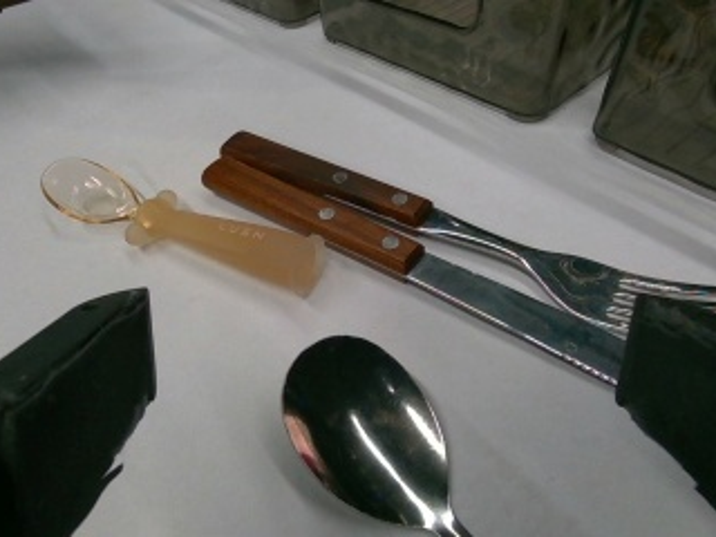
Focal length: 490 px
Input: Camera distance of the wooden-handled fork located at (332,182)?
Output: 18.4 centimeters, roughly.
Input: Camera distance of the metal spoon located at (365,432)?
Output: 11.8 centimeters, roughly.
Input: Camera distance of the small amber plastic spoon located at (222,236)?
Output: 17.0 centimeters, roughly.
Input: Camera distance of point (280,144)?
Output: 20.2 centimeters, roughly.
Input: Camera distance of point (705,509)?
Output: 11.3 centimeters, roughly.
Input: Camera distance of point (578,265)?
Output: 15.8 centimeters, roughly.
